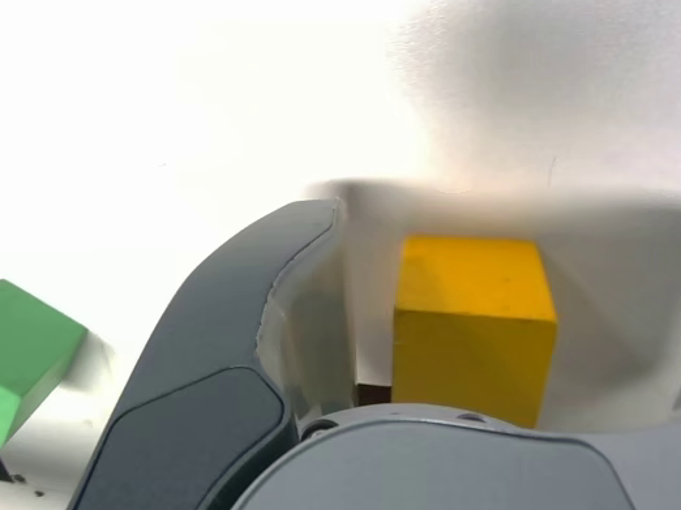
[request] Hey, which is nearer the camera, the surface at (234,441) or the surface at (555,291)?
[reply] The surface at (234,441).
[request] Depth to the surface at (47,356), please. In inches, please.
[reply] Around 7.7 inches.
[request] Let me know the depth of the surface at (534,144). In inches, please.
[reply] Around 5.6 inches.
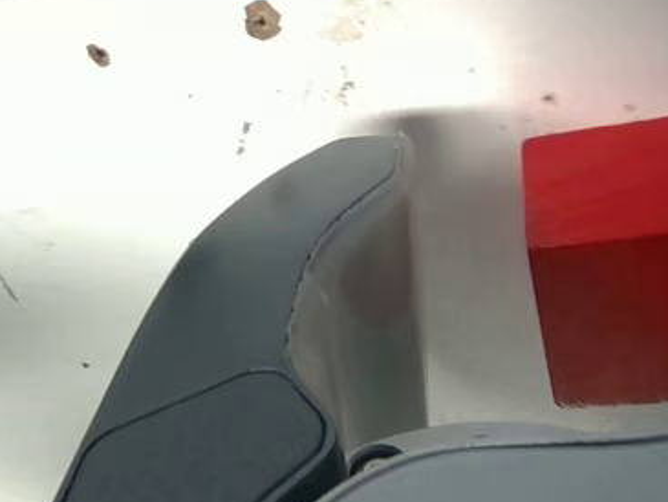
[request] Hey, which is nearer the camera, the surface at (174,334) or the surface at (509,480)?
[reply] The surface at (509,480).
[request] Depth to the surface at (19,39), please. In inches, please.
[reply] Around 6.2 inches.
[request] Let me know the depth of the surface at (661,391). In inches, please.
[reply] Around 4.8 inches.
